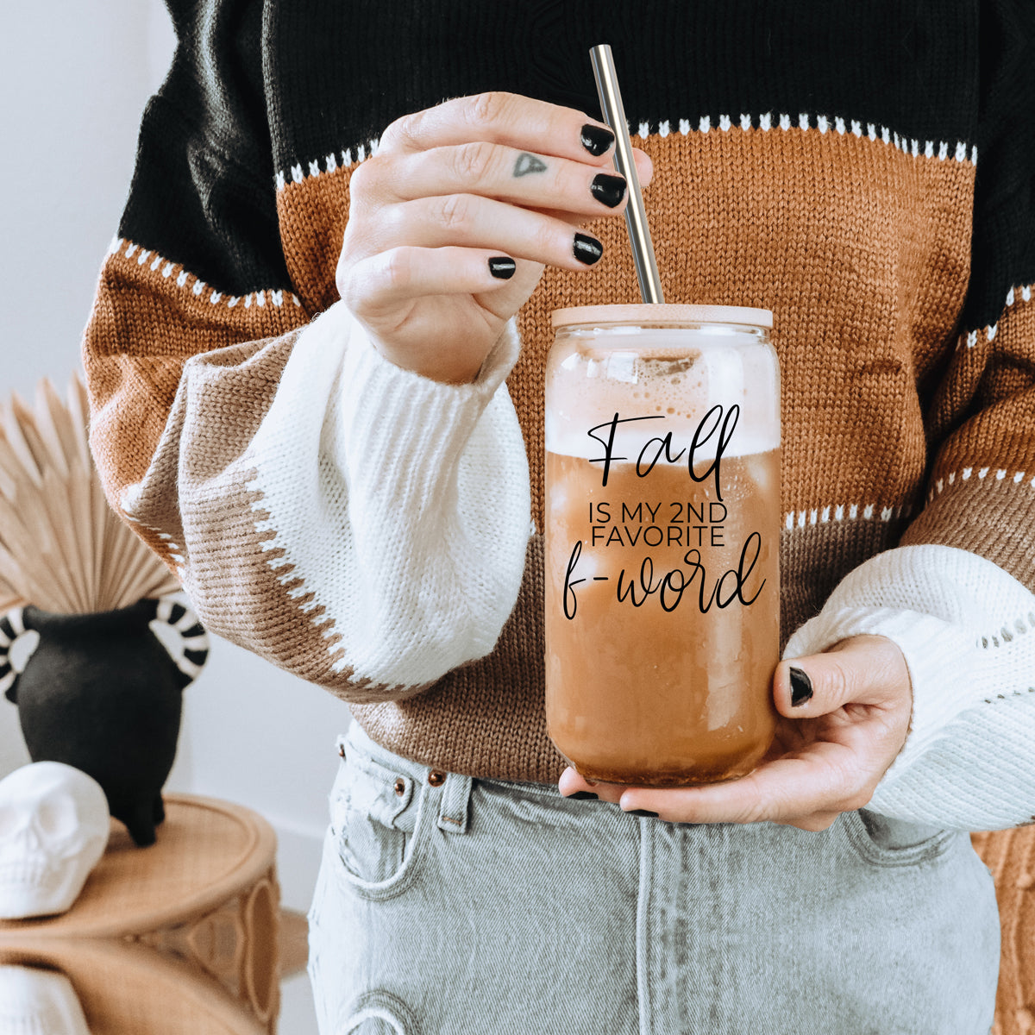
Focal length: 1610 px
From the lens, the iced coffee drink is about 0.47 metres away.
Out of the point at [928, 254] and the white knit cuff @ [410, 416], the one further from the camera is the point at [928, 254].
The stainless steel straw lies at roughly 0.49 metres from the camera.
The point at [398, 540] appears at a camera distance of 0.53 metres.
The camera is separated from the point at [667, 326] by 0.46 metres.
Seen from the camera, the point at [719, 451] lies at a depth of 0.47 metres.
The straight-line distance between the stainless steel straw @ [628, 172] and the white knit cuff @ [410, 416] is 0.10 metres.
